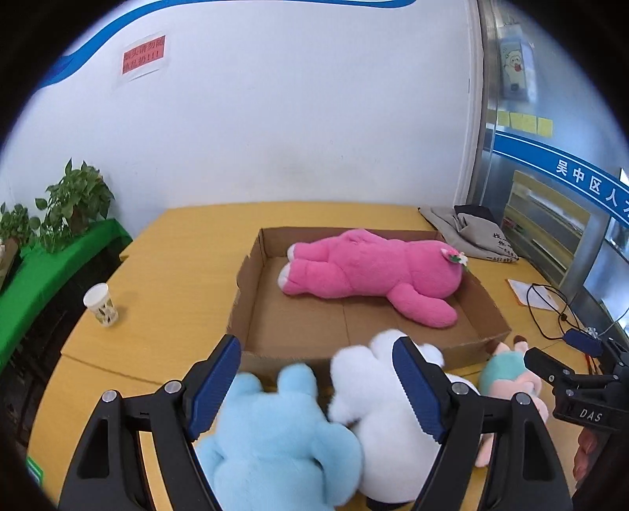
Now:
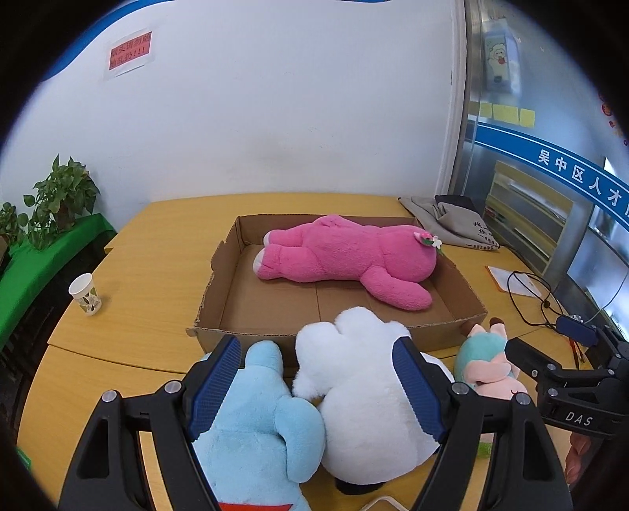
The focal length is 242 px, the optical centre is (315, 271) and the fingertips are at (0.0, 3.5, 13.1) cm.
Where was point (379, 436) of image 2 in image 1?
[413, 457]
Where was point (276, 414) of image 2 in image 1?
[314, 441]
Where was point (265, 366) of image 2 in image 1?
[301, 392]
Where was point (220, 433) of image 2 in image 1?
[258, 460]
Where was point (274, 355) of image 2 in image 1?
[309, 379]
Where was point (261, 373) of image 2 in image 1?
[297, 399]
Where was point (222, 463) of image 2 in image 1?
[260, 490]
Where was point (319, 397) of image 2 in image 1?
[354, 421]
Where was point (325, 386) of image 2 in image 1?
[361, 411]
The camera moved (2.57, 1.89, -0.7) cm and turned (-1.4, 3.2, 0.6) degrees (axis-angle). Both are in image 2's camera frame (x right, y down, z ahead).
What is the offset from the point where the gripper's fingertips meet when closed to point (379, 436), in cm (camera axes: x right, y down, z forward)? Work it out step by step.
Same point in image 1: (413, 457)
Lens distortion: too large to triangulate
Depth ≈ 16.3 cm
Right of the camera ≈ 5.4 cm
Down from the camera ≈ 13.8 cm
From the fingertips = (right, down, depth) - fingertips = (5.4, 13.8, 16.3) - (0.0, 3.5, 13.1) = (5.4, 10.3, 3.2) cm
Would the fingertips close on that exact spot? no
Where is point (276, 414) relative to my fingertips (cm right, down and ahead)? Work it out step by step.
Same point in image 1: (314, 441)
Lens distortion: too large to triangulate
Depth ≈ 18.9 cm
Right of the camera ≈ -3.5 cm
Down from the camera ≈ 12.9 cm
From the fingertips = (right, down, depth) - fingertips = (-3.5, 12.9, 18.9) - (0.0, 3.5, 13.1) = (-3.5, 9.4, 5.8) cm
Would the fingertips close on that exact spot? no
